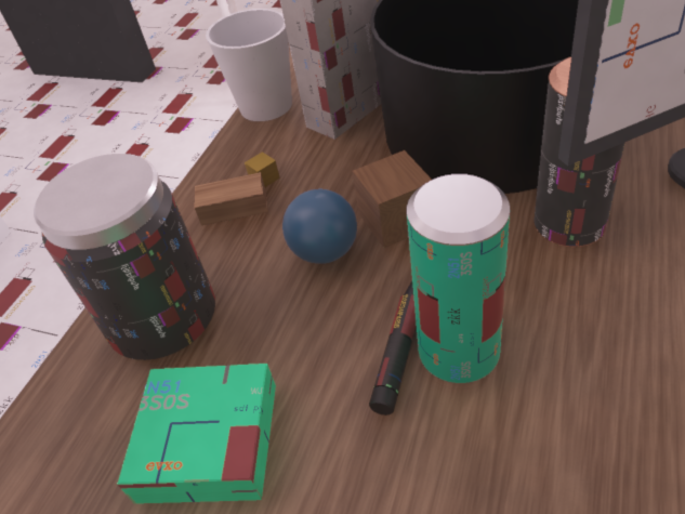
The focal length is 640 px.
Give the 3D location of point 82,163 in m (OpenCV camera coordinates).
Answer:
(-0.167, -0.060, 0.411)

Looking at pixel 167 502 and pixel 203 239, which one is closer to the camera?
pixel 167 502

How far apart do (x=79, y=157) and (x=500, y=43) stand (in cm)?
180.5

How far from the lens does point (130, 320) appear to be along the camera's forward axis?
0.416 meters

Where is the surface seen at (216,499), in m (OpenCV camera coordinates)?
(-0.073, 0.140, 0.374)

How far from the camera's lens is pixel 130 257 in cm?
38.1

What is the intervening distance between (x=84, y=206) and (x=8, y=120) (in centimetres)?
228.0

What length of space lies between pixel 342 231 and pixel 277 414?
137mm

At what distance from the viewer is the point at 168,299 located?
0.417m

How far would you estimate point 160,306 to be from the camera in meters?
0.417

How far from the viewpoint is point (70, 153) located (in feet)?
6.998

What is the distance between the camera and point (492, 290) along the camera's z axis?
1.135 ft

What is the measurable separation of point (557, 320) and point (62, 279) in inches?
61.57

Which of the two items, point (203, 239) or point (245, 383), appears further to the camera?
point (203, 239)

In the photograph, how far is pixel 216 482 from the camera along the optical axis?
14.06 inches

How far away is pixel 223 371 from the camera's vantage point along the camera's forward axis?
1.330 ft
